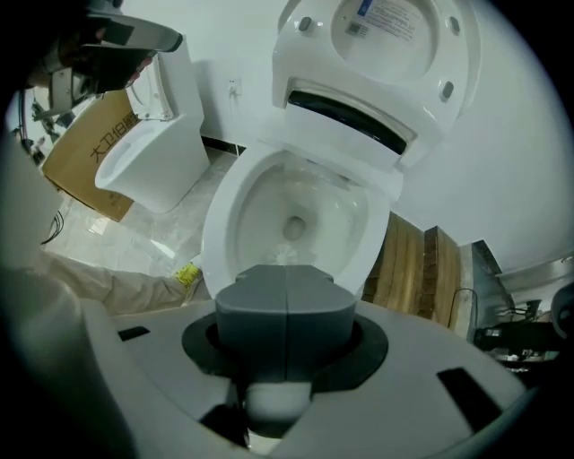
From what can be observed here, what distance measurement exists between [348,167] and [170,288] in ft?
2.239

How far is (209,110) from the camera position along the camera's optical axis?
559 mm

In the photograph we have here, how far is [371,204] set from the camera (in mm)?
301

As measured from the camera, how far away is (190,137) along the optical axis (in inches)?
20.25

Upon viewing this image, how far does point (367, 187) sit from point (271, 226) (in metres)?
0.314

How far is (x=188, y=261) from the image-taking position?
0.582 meters

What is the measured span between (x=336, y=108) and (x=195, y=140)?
0.692 m

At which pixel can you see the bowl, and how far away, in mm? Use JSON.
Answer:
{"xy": [332, 211], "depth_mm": 434}

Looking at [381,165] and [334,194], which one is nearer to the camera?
[381,165]

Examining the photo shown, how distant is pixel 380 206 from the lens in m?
0.301

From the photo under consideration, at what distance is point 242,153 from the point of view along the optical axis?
31.1 centimetres

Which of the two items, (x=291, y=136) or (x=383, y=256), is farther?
(x=383, y=256)

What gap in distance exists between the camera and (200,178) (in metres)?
0.742

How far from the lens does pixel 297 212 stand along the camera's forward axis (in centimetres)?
50.2

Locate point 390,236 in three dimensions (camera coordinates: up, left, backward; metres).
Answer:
(-0.048, -0.556, -0.628)

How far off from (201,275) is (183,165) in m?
0.563

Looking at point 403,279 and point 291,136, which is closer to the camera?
point 291,136

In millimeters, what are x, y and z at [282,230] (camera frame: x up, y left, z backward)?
(-13, 15, -500)
